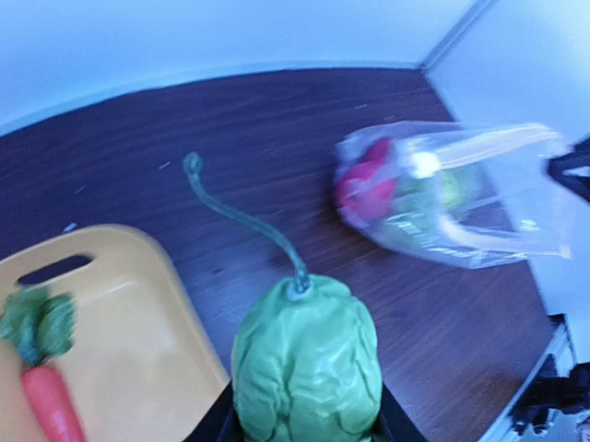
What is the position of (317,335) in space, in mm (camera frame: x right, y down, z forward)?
(3, 24, 67)

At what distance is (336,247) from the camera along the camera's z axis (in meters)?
0.40

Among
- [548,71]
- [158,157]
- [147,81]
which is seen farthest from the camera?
[548,71]

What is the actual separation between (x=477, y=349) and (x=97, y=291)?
1.781 ft

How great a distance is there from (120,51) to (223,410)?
1.439 feet

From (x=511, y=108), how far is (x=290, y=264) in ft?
1.93

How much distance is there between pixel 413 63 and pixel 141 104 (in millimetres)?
617

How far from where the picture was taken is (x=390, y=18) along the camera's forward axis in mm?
479

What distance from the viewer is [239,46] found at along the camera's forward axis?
16.39 inches

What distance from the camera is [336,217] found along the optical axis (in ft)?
1.35

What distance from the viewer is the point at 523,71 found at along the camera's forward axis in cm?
48.1

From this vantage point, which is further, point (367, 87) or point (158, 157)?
point (367, 87)

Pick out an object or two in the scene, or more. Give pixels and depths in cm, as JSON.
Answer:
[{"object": "cucumber", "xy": [304, 364], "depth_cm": 6.3}]

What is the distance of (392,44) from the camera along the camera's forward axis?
561mm

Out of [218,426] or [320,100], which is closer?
[218,426]

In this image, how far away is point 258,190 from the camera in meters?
0.39

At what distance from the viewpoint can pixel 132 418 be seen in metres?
0.24

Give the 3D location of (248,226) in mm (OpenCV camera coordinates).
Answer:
(-64, -4, 364)
